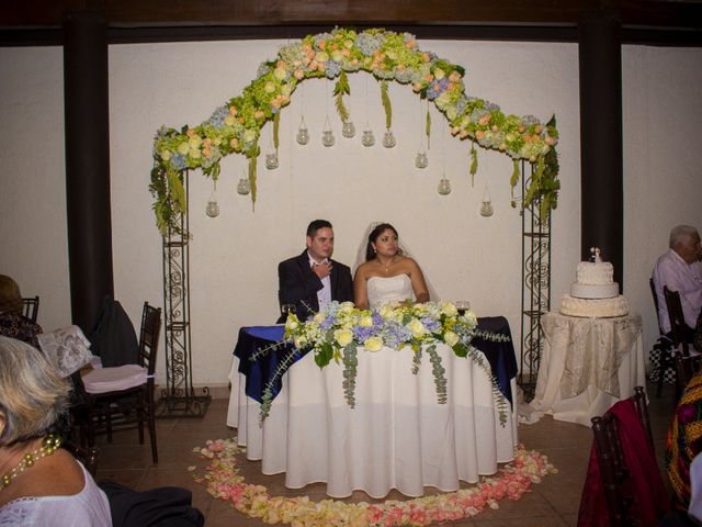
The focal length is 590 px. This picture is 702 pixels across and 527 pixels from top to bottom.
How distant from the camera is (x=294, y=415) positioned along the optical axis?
374 cm

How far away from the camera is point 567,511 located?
355 centimetres

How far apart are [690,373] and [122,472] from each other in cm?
370

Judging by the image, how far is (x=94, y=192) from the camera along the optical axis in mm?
5652

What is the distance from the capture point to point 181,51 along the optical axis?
6270 millimetres

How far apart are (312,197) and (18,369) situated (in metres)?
5.00

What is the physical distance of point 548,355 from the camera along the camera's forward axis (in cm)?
532

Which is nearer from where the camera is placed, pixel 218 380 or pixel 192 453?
pixel 192 453

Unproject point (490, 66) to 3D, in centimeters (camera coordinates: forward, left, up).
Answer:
(645, -152, 214)

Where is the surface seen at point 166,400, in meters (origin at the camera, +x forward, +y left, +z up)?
(5.95, 1.85, -1.37)

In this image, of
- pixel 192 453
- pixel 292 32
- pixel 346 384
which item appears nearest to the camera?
pixel 346 384

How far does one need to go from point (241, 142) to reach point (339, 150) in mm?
1455

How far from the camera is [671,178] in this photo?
6738mm

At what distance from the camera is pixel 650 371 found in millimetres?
6590

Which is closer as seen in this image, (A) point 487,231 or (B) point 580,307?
(B) point 580,307

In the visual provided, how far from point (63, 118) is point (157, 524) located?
5.83 metres

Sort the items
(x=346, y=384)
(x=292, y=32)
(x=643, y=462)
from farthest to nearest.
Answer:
(x=292, y=32) > (x=346, y=384) > (x=643, y=462)

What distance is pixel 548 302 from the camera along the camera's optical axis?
20.6ft

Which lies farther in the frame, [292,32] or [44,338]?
[292,32]

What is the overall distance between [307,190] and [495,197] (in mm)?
2058

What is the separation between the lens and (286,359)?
3.68 meters

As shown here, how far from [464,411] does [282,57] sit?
322 cm

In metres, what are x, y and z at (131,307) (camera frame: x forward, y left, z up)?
(6.43, 2.38, -0.48)
